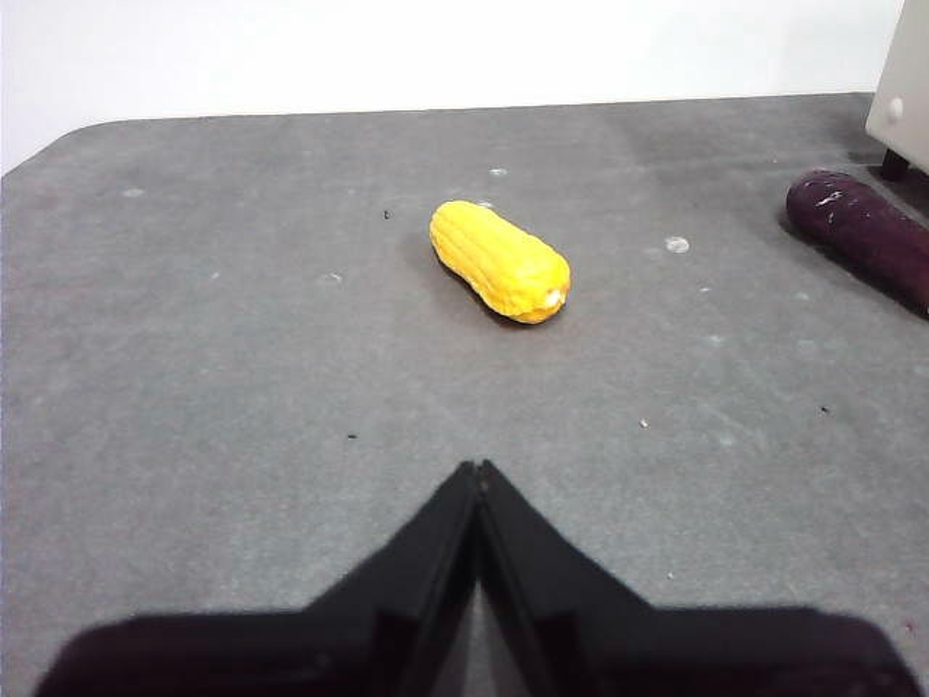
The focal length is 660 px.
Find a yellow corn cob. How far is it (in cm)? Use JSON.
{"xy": [517, 275], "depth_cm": 34.9}
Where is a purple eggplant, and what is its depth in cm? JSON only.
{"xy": [839, 214], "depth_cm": 41.1}
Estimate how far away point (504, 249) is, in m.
0.363
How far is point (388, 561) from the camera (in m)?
0.090
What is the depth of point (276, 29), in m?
0.671
